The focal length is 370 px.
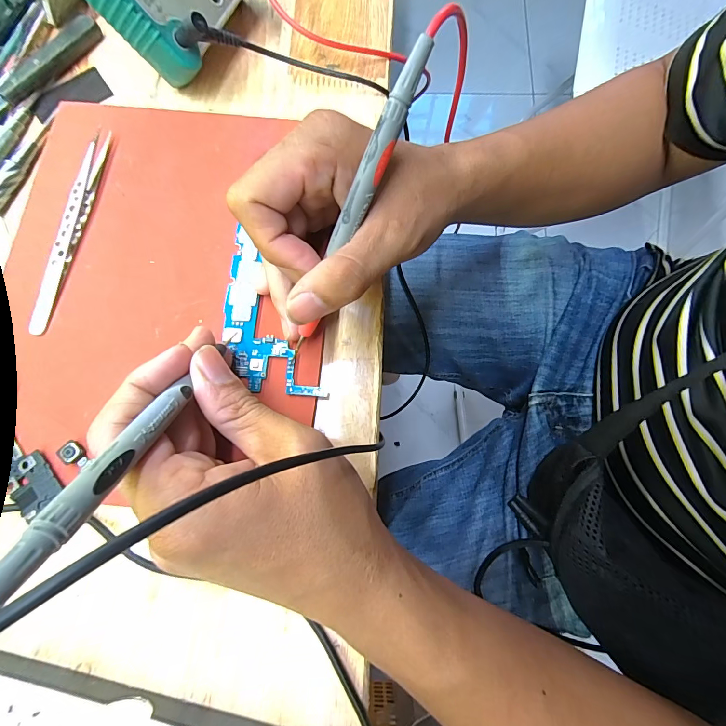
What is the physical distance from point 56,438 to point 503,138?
301mm

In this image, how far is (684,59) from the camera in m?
0.25

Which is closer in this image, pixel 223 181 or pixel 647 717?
pixel 647 717

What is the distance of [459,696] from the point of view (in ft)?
0.46

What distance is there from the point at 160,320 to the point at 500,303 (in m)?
0.29

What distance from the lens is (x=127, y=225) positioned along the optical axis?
22.7 centimetres

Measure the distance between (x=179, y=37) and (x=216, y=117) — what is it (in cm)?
4.2

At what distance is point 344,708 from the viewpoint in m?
0.17

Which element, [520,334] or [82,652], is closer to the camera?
[82,652]

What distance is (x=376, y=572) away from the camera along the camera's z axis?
14.2 centimetres

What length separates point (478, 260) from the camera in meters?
0.36

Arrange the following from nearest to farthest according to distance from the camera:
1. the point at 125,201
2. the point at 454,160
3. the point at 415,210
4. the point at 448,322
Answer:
the point at 415,210 → the point at 454,160 → the point at 125,201 → the point at 448,322

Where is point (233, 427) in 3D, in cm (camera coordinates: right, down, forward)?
(-5.3, 2.6, 14.9)

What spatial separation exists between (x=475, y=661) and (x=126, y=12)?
14.49 inches

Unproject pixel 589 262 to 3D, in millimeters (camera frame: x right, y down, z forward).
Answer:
(226, -100, 367)

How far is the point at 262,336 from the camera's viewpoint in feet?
0.68

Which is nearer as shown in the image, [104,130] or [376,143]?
[376,143]

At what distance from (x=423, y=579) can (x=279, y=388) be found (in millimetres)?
115

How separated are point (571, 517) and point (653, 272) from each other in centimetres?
26.2

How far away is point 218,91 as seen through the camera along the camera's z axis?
0.26 m

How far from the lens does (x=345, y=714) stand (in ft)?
0.57

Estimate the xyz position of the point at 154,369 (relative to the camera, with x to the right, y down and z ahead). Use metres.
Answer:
(-0.082, 0.003, 0.144)

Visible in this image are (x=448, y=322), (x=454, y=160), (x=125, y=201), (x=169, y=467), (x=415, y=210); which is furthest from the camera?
(x=448, y=322)
